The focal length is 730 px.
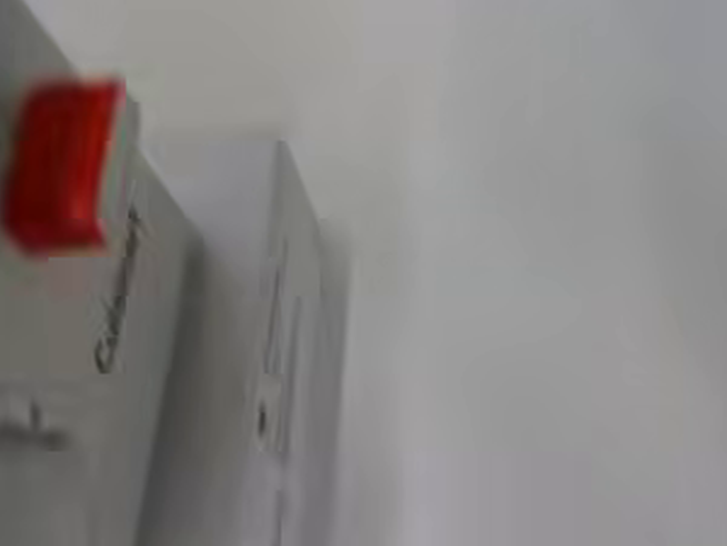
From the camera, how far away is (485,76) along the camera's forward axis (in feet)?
1.07

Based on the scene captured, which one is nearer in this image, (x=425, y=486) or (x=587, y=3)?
(x=425, y=486)

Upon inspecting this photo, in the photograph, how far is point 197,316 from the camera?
0.22 meters

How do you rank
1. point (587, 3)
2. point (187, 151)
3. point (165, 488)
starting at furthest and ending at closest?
point (587, 3) → point (187, 151) → point (165, 488)

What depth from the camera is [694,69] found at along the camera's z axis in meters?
0.31

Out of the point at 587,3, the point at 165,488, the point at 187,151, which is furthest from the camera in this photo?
the point at 587,3

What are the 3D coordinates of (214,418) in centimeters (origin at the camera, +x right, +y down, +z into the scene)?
(-4.2, 4.1, 20.7)

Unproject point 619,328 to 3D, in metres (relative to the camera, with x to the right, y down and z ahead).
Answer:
(0.091, 0.020, 0.263)

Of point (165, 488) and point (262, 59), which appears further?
point (262, 59)

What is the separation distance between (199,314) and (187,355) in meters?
0.01

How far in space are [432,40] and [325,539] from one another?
0.732 feet

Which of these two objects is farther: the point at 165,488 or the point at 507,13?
the point at 507,13

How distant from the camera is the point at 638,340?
25.9 cm

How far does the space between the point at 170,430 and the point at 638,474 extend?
148 millimetres

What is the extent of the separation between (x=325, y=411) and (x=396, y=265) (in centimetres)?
6.4

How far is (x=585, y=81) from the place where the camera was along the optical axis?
1.030 ft

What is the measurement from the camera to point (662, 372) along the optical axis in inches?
9.95

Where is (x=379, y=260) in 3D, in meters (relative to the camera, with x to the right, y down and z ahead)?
(0.006, -0.005, 0.295)

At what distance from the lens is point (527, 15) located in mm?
337

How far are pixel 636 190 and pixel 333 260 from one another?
121 millimetres

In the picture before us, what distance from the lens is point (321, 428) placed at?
0.874 feet

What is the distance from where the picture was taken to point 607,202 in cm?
28.6

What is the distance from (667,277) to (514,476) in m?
0.09
